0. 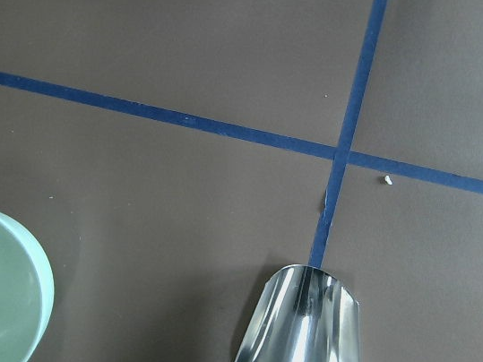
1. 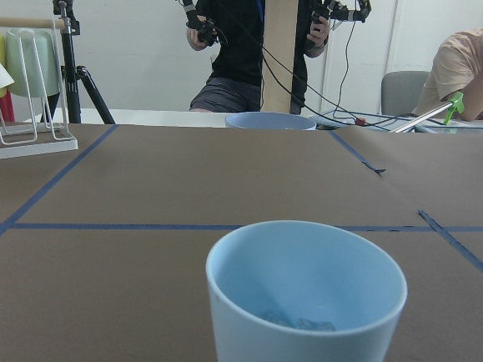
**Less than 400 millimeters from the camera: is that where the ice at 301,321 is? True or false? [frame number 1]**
true

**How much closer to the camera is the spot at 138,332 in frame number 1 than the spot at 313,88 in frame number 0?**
86 millimeters

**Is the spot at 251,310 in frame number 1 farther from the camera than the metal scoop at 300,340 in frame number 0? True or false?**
false

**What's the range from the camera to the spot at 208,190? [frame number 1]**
447 millimeters

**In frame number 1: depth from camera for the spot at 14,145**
540 millimeters

